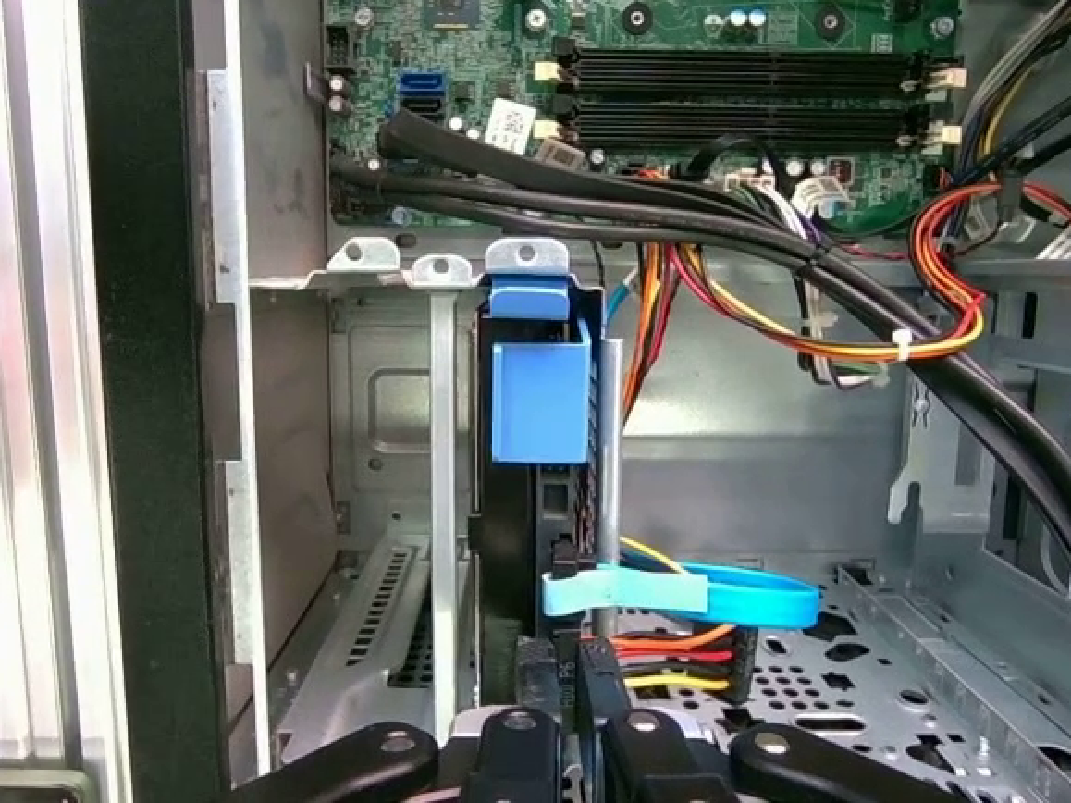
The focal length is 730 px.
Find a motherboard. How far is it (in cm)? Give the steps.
Position in the image: (602, 43)
Edge pixels: (329, 1), (939, 88)
Size in pixels = sqrt((939 - 329)**2 + (88 - 1)**2) = 616 px
Real size ~ 23.3 cm
Depth = focal length * real size / size in pixels = 730 * 23.3 / 616 = 27.6 cm
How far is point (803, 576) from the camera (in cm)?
32.2
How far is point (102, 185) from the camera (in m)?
0.135
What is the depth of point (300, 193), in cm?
25.7
